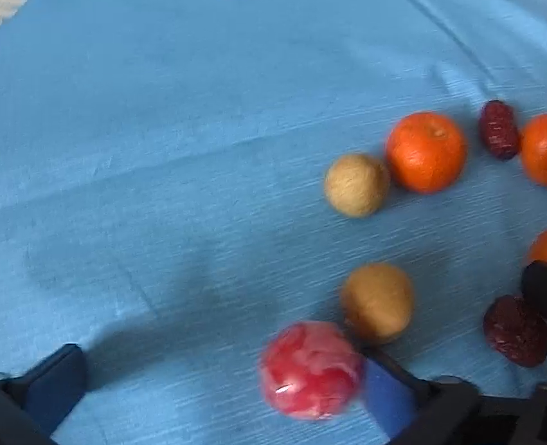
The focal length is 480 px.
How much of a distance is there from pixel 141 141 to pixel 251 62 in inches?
2.97

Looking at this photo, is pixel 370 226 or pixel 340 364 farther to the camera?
pixel 370 226

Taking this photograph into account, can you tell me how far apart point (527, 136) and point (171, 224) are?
7.07 inches

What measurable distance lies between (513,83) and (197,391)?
25.0 cm

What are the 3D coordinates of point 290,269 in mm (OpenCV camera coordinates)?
(6, 17, 176)

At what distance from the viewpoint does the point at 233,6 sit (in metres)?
0.265

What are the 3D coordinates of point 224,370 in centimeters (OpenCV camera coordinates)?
(-1.6, 4.9, 15.2)

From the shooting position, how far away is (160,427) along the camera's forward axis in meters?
0.138

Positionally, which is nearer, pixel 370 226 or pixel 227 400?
pixel 227 400

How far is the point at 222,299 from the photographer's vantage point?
0.545ft

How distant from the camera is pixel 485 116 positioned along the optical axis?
230mm

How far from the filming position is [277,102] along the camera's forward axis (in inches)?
8.78

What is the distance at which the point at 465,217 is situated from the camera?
0.657ft

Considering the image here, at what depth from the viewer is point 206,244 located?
0.177 m

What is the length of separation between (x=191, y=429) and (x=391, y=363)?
65mm

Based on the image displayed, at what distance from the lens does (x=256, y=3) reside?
0.269 metres

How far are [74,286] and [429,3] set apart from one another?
0.286m

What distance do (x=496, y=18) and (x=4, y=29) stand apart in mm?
331

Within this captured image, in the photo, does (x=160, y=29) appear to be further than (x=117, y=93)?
Yes

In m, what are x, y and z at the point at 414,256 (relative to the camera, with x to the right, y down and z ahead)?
(0.057, 0.013, 0.186)

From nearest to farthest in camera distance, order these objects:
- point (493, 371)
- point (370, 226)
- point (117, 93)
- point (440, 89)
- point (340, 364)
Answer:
1. point (340, 364)
2. point (493, 371)
3. point (370, 226)
4. point (117, 93)
5. point (440, 89)

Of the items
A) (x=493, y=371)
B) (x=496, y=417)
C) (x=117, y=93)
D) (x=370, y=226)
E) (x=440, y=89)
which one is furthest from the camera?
(x=440, y=89)

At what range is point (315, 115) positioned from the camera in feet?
0.724
